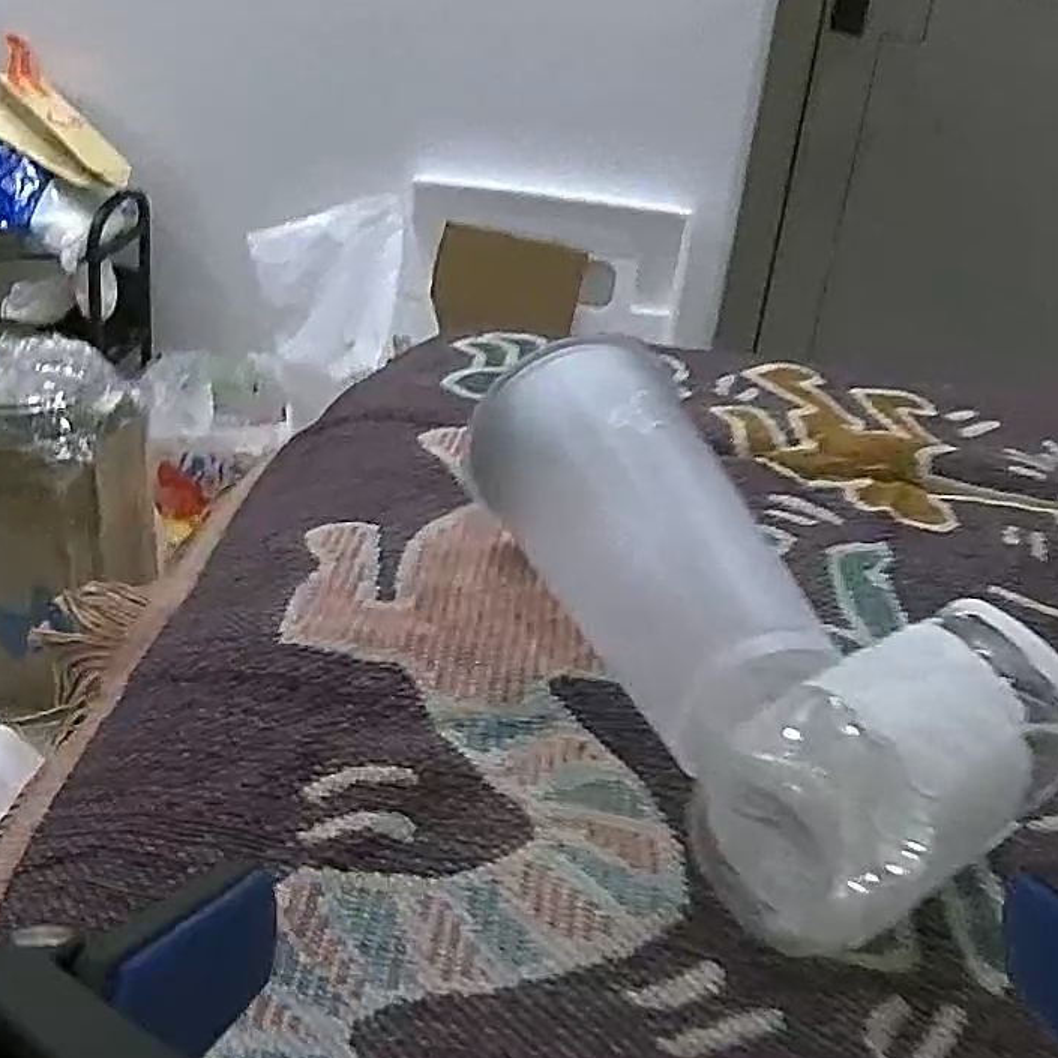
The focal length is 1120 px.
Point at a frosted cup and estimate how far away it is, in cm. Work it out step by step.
Location: (593, 459)
Edge pixels: (564, 604), (729, 479)
Apparent size = √((729 - 564)² + (604 - 479)²) = 207 px
Real size ≈ 6.5 cm
Depth = focal length · real size / apparent size = 1120 · 6.5 / 207 = 35.2 cm
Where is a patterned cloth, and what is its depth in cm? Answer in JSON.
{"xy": [509, 974], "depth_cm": 25.9}
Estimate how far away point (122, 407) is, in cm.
122.5
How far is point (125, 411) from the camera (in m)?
1.233
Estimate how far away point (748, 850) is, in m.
0.271
